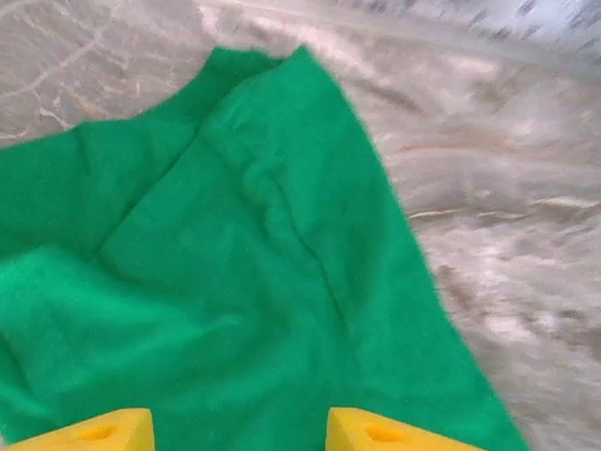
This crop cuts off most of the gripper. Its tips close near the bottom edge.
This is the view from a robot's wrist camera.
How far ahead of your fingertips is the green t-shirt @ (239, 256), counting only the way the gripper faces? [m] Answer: 0.162
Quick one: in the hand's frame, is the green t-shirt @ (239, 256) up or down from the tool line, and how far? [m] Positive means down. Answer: 0.046
